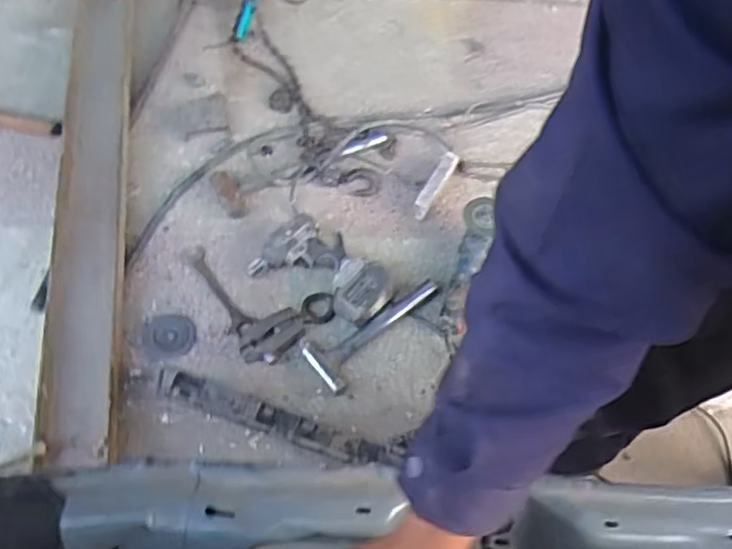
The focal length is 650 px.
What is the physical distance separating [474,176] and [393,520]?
959 millimetres

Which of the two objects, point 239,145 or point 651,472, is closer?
point 651,472

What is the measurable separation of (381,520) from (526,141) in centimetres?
109.3

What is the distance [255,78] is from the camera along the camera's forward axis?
1.595m

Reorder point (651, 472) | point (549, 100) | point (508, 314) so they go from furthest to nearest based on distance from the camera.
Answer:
point (549, 100)
point (651, 472)
point (508, 314)

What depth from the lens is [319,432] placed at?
1156 millimetres

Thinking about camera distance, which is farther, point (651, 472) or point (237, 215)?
point (237, 215)

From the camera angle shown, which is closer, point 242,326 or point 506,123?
point 242,326

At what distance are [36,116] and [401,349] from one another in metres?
1.011

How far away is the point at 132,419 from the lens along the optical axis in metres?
1.172

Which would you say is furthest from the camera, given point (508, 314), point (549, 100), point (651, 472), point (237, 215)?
point (549, 100)

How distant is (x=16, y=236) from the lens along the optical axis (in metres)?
1.378

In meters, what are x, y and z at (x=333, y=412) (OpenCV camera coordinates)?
(-0.057, 0.249, 1.181)

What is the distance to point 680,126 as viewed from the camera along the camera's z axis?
0.833 feet

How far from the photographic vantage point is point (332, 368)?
47.44 inches

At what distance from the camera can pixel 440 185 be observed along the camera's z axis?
54.55 inches

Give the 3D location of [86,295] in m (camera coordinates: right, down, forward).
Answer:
(-0.521, 0.040, 1.236)

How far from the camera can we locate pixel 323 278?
1300 mm

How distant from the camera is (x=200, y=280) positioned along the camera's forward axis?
1.308 m

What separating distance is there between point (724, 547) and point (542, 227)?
0.524 metres

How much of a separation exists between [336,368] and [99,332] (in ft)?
1.444

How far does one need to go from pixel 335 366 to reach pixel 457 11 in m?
1.055

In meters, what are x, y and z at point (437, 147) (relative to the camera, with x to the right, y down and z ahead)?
(0.169, -0.300, 1.535)
